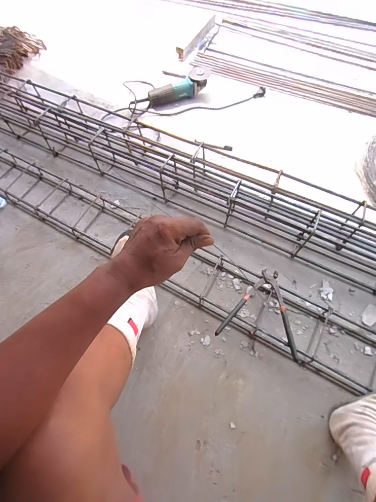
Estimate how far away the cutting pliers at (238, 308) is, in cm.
70.0
